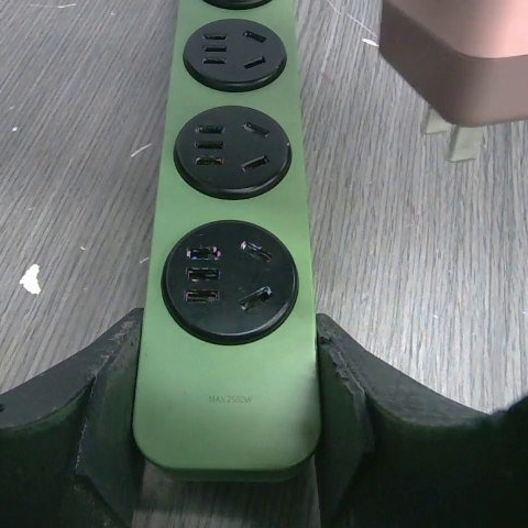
Q1. In the real world, how wide is the plug @ <233, 143>? Answer in millimeters. A rough figure will do.
A1. The plug @ <233, 143> is roughly 36 mm across.

Q2. Which is nearer in depth, the green power strip or the plug @ <233, 143>?
A2. Of the green power strip and the plug @ <233, 143>, the camera is closer to the green power strip.

